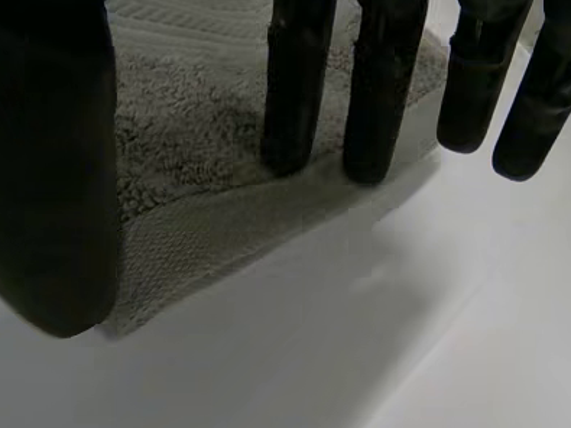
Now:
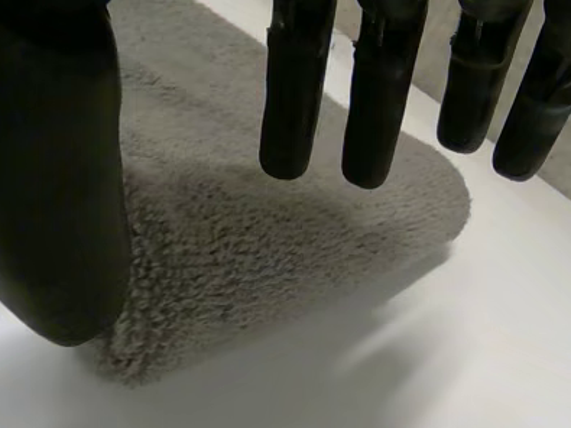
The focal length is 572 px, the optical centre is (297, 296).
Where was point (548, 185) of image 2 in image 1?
out of view
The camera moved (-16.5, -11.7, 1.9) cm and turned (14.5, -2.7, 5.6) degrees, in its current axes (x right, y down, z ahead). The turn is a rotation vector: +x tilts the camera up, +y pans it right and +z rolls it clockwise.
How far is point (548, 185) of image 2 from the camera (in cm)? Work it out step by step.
Match in image 1: out of view, so can't triangulate
Estimated depth ~ 61.8 cm
